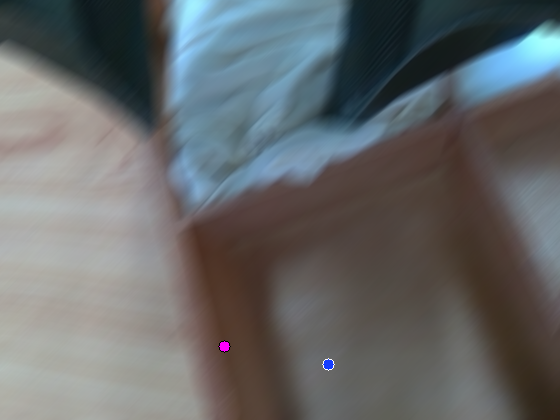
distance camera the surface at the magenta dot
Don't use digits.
Fifteen centimetres.
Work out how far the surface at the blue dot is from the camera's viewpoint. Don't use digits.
Seventeen centimetres.
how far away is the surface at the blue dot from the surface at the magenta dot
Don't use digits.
Four centimetres.
